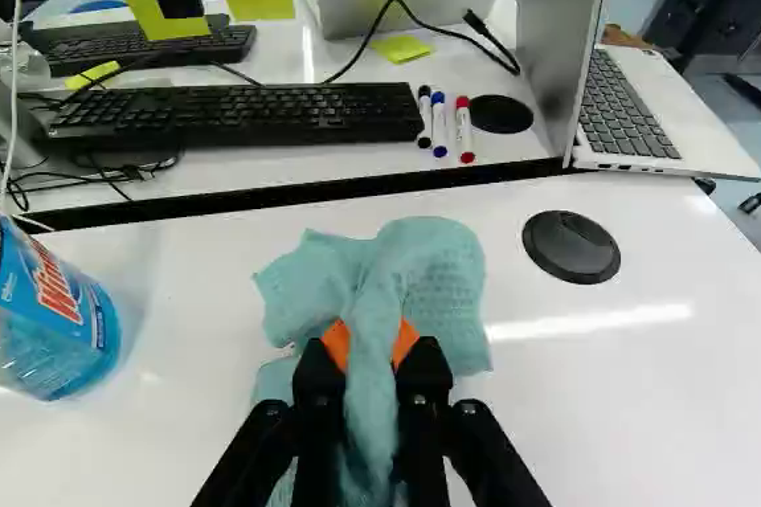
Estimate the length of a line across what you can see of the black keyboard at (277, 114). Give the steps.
Real span ≈ 43.1 cm
Opposite edges: (53, 119), (418, 112)
Span in the image = sqrt((418 - 53)^2 + (119 - 112)^2) = 365 px
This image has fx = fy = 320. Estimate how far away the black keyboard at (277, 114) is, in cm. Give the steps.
Depth = focal length * real span / span in the image = 320 * 43.1 / 365 = 37.8 cm
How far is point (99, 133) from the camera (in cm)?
34.9
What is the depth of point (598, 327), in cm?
26.3
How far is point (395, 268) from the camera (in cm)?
15.7
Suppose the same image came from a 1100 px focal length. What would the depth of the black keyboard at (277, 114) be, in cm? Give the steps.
Depth = focal length * real span / span in the image = 1100 * 43.1 / 365 = 129.9 cm
